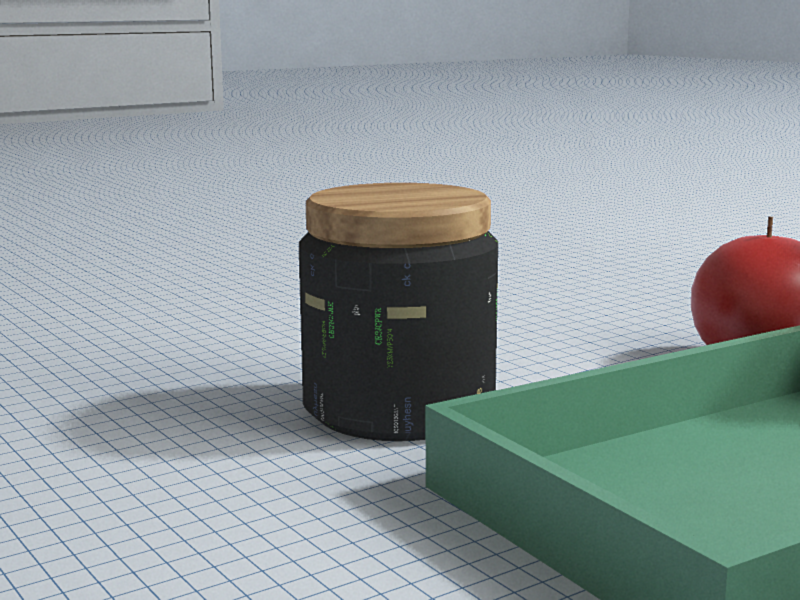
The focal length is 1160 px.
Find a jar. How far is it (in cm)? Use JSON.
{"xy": [395, 304], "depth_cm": 46.4}
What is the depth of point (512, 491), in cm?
39.0
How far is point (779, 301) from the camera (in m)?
0.54
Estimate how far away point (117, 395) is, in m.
0.54
